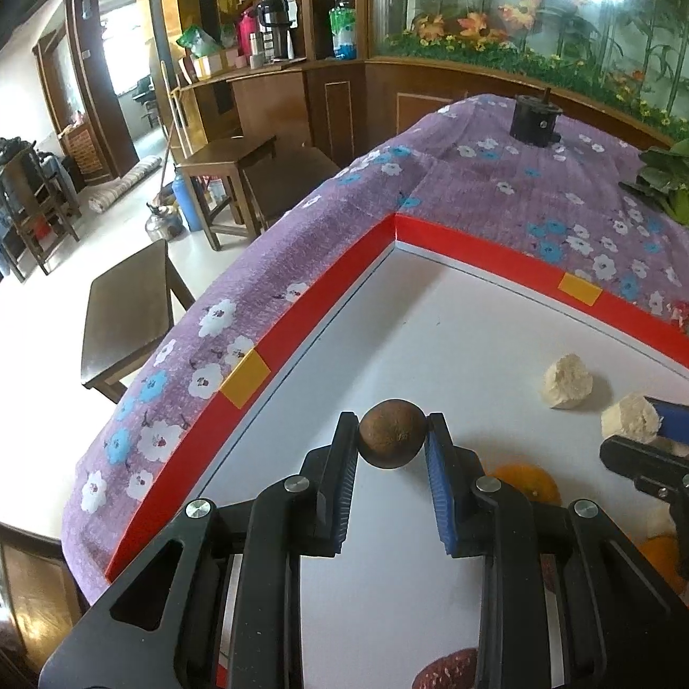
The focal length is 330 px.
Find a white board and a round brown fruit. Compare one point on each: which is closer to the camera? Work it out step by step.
White board: pixel (500, 328), depth ≈ 17.3 cm
Round brown fruit: pixel (391, 441), depth ≈ 10.6 cm
Depths: 10.6 < 17.3
Closer to the camera: round brown fruit
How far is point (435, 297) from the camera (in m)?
0.185
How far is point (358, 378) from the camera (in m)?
0.157
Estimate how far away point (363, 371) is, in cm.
15.8
